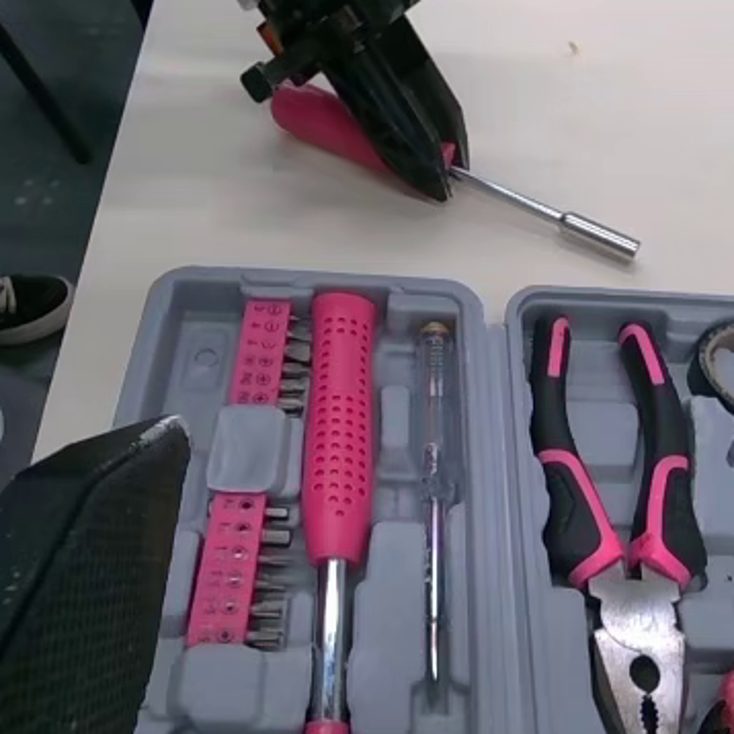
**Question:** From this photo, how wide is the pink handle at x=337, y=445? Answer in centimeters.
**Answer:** 2cm.

